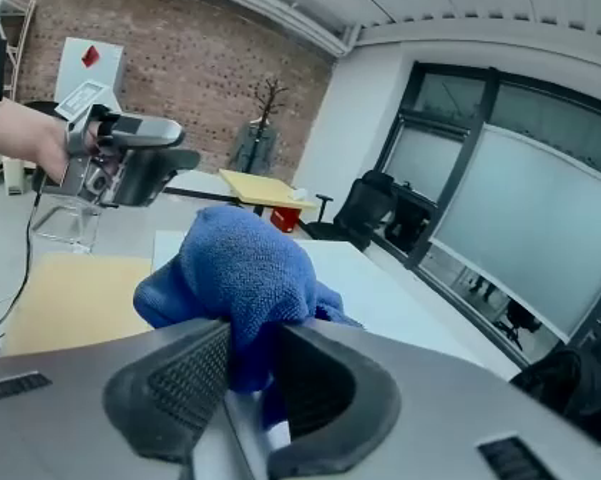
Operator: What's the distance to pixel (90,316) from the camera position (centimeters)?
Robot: Roughly 28.2 cm from the viewpoint.
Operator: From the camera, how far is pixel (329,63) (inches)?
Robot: 103.7 in or so.
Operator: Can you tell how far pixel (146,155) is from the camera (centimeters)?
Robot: 20.2 cm or so.
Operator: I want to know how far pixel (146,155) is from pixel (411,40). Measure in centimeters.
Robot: Close to 300.2 cm.
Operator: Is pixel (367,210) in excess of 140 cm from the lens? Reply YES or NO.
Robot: YES
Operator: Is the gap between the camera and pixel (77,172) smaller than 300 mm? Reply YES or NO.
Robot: YES
